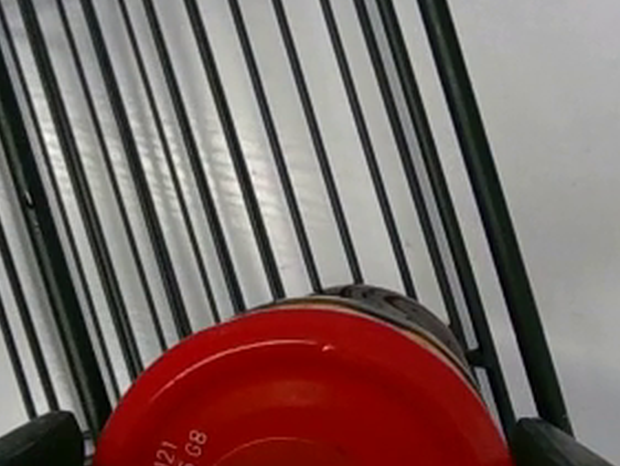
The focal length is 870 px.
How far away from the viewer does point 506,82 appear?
0.395 m

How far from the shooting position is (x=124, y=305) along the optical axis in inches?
16.00

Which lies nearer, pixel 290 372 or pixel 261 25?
pixel 290 372

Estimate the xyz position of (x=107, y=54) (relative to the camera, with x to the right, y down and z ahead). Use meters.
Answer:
(-0.094, -0.082, 0.413)

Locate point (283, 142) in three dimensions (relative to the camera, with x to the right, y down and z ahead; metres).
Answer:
(-0.012, -0.040, 0.404)

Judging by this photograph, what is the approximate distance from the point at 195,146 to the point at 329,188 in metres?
0.065

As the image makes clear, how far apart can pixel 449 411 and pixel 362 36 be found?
30.5 cm

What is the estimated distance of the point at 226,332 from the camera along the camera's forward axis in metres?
0.126

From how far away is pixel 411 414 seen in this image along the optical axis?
11.8cm

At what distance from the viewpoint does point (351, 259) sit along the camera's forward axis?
39.6 cm

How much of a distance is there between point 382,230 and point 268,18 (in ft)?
0.359

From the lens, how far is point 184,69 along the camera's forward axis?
1.343ft

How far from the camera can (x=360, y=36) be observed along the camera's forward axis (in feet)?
1.321

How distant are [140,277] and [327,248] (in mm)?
89

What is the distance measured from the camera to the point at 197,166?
0.405 metres

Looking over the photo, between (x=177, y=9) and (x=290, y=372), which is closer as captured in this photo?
(x=290, y=372)

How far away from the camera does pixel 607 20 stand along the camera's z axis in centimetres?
39.1

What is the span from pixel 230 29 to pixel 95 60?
0.064 meters

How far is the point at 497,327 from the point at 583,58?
0.125m

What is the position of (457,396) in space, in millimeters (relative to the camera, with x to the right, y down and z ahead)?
(21, 23, 119)
